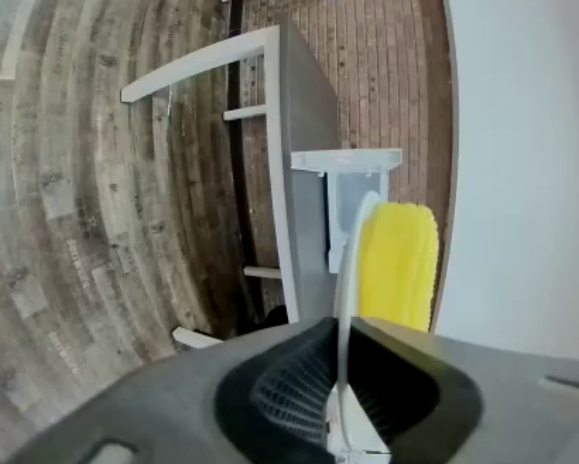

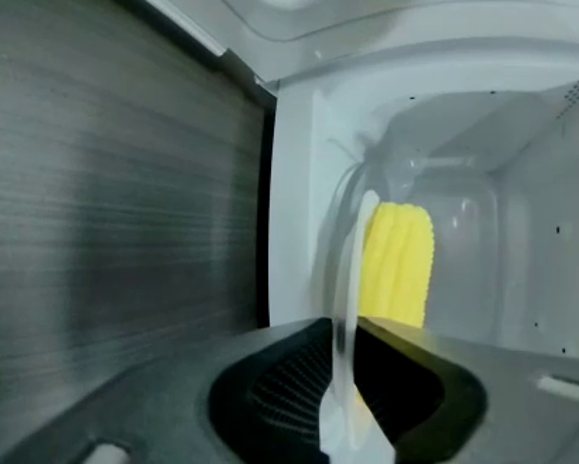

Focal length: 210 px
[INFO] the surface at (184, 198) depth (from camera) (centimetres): 10.1
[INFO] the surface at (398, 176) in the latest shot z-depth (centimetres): 29.2
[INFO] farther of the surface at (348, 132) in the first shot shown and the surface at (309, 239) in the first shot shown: surface at (348, 132) in the first shot shown
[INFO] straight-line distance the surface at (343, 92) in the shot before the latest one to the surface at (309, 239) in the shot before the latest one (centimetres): 95.9
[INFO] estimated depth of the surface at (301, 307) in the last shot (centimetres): 11.2
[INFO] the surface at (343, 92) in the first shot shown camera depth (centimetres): 106.8
